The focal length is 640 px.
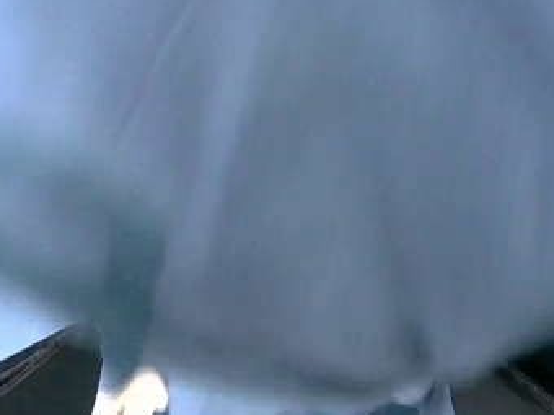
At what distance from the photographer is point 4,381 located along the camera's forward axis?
4.15 inches

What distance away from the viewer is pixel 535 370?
10.7 centimetres

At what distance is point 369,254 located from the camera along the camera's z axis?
0.115m

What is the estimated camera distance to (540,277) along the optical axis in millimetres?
107

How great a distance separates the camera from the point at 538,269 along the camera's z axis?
4.21 inches

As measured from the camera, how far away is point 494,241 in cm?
10.8

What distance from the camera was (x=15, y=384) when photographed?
4.18 inches
